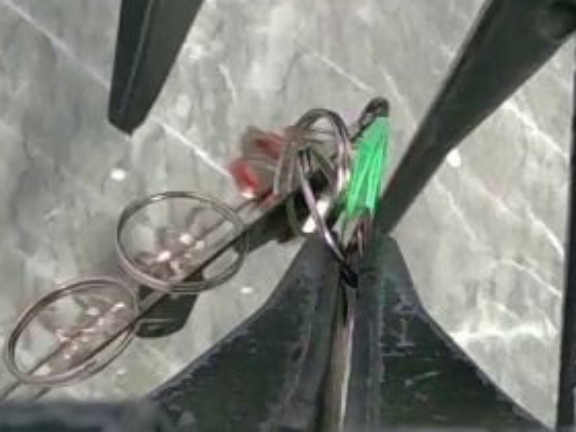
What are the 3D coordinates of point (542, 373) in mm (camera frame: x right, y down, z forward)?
(122, 75, 419)

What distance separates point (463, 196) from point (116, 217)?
0.166m

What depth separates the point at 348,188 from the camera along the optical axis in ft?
0.481

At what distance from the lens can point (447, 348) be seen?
9.6 cm

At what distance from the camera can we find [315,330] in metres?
0.103

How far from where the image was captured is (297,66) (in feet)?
1.321

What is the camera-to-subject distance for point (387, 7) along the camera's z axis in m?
0.430

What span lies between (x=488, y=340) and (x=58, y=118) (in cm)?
21.3

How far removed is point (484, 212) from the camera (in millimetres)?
427

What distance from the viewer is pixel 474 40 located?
0.599ft

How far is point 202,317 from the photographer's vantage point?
361mm

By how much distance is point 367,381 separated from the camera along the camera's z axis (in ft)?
0.285

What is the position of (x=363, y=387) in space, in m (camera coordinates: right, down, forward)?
(0.007, 0.016, 0.086)

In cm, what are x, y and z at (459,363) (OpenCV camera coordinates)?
(1.8, 1.5, 9.2)
